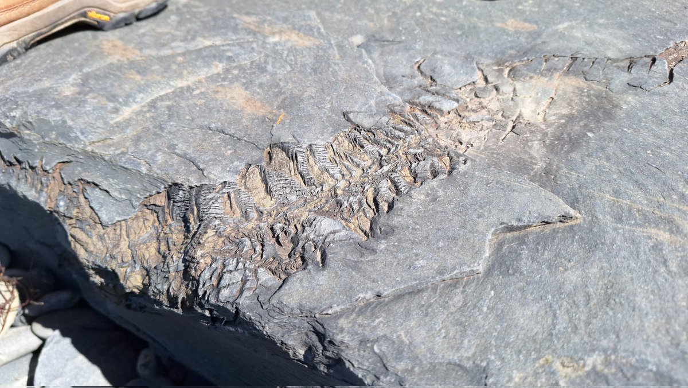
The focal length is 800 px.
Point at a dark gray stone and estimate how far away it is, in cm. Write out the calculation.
Location: (51, 302)
Opposite edges: (24, 312), (78, 294)
Size in pixels = √((78 − 24)² + (312 − 294)²) = 57 px
Actual size ≈ 4.6 cm
Distance from the camera = focal length × actual size ÷ size in pixels = 800 × 4.6 ÷ 57 = 64.6 cm
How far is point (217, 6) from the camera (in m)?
0.665
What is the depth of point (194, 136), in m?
0.548
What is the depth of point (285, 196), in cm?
51.7
